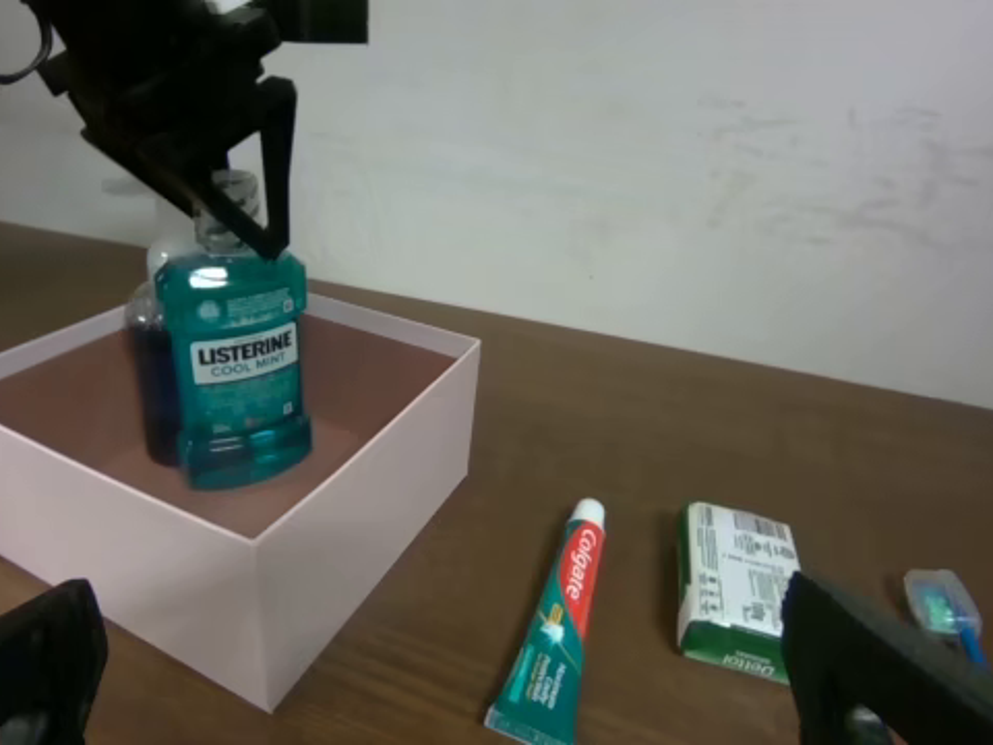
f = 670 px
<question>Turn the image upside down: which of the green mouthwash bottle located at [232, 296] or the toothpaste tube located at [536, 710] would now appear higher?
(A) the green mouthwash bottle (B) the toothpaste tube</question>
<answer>B</answer>
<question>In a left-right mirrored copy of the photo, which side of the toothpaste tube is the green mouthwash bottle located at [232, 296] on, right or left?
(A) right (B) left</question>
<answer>A</answer>
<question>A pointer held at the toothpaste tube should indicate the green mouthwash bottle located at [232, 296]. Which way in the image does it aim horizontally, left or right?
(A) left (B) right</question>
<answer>A</answer>
